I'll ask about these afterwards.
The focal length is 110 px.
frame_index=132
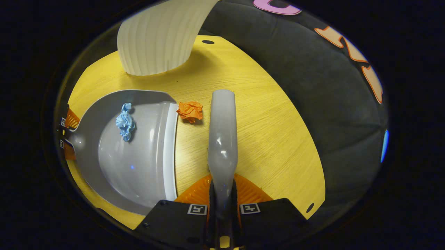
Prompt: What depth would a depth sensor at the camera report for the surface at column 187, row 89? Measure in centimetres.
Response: 18.2

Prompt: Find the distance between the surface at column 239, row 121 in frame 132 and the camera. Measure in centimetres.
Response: 18.4

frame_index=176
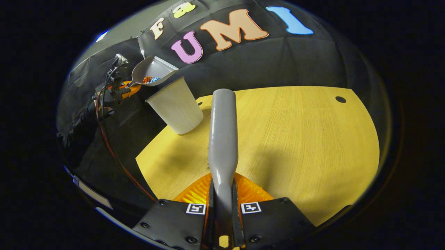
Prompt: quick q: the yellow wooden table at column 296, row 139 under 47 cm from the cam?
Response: yes

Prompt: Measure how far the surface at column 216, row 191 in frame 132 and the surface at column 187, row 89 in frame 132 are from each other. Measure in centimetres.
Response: 18.1

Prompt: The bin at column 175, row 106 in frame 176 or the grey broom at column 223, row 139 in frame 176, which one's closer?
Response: grey broom

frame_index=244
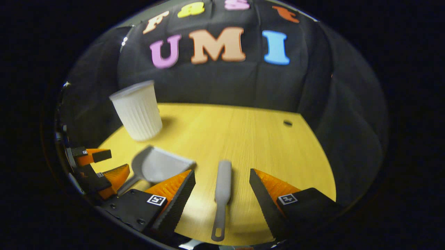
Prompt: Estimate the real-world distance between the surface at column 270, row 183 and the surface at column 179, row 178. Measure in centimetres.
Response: 10.1

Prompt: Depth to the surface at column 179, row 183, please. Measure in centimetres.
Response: 10.6

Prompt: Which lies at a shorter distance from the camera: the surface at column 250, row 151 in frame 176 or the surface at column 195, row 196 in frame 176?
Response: surface at column 195, row 196 in frame 176

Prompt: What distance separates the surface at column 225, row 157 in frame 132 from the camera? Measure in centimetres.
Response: 10.8

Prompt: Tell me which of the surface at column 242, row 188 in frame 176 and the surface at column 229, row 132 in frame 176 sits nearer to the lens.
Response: surface at column 242, row 188 in frame 176

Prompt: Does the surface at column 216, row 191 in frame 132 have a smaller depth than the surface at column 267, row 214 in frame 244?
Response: no

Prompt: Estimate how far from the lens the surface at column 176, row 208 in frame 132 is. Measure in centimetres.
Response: 6.1

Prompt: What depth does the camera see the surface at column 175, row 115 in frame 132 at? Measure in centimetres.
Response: 16.1

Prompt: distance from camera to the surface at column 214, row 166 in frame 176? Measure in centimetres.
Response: 11.0

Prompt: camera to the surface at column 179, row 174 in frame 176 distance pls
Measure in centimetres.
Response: 31.9

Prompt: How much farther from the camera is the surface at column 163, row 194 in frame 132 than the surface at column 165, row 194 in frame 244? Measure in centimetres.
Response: 3.8

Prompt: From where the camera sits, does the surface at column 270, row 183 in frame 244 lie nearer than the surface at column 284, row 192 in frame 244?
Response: no

